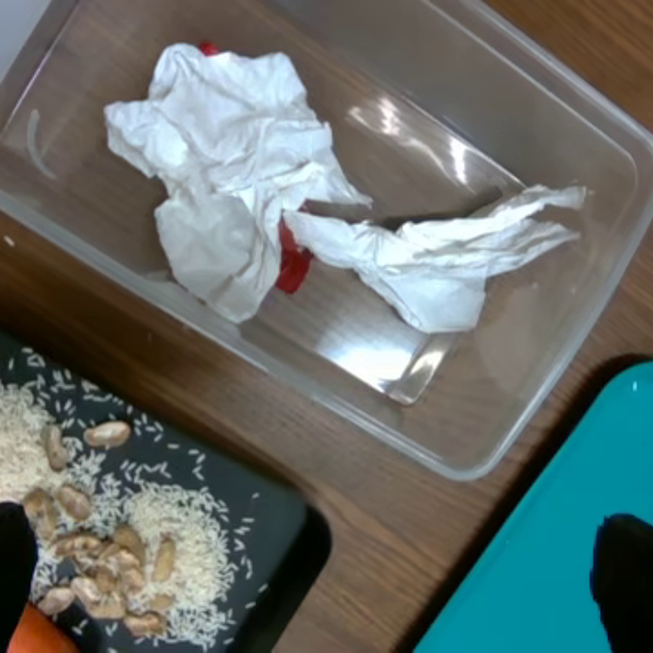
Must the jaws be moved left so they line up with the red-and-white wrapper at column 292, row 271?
Yes
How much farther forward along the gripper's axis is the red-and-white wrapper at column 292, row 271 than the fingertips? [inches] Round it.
About 9 in along the axis.
